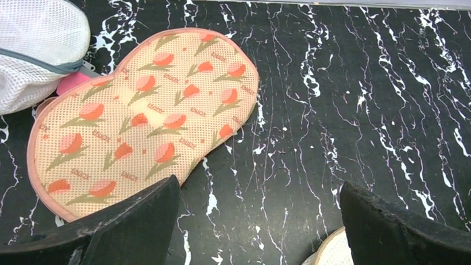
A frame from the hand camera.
Projected onto the approach axis, the distance from the fingertips to the bag near 35,31 comes to 29.0 cm.
Compared with the fingertips, the bag near 35,31 sits off to the side by 30.7 cm to the left.
